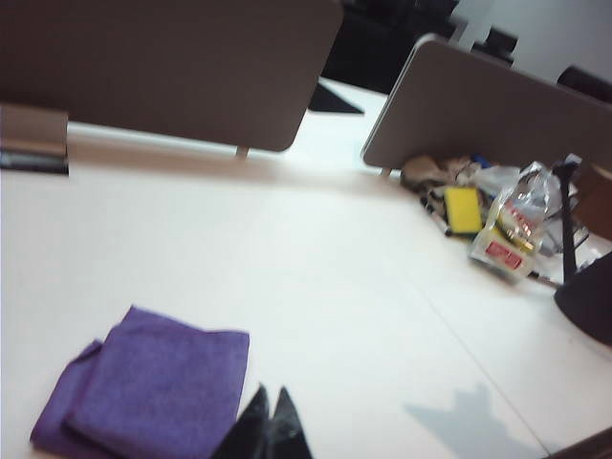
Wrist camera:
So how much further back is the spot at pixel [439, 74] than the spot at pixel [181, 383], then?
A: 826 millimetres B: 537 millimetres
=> B
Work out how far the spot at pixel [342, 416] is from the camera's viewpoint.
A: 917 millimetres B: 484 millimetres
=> B
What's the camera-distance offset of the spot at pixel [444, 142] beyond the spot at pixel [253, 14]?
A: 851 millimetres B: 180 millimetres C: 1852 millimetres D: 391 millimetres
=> D
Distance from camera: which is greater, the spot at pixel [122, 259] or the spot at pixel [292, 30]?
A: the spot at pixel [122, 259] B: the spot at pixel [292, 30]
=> B
